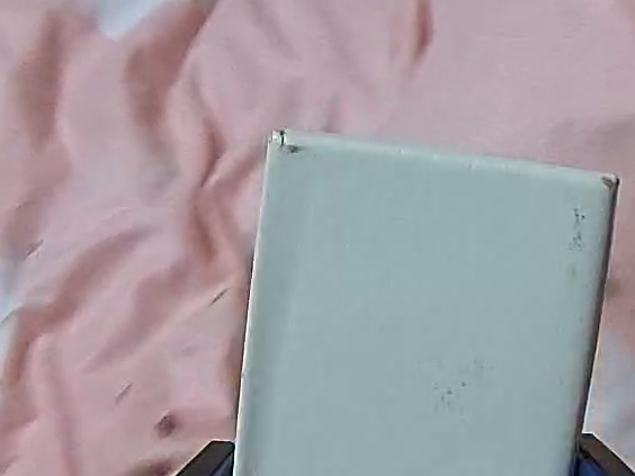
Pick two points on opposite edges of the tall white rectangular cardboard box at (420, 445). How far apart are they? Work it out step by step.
True size ≈ 5.1 cm
Edges: (236, 422), (571, 464)
Size in pixels = √((571 − 236)² + (464 − 422)²) = 338 px
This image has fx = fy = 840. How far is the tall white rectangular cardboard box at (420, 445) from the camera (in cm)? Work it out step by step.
Depth = focal length × true size / size in pixels = 840 × 5.1 / 338 = 12.7 cm
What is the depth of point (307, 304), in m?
0.123
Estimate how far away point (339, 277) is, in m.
0.122
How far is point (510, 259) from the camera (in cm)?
12.0
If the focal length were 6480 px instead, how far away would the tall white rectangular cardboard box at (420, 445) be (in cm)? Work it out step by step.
Depth = focal length × true size / size in pixels = 6480 × 5.1 / 338 = 97.8 cm
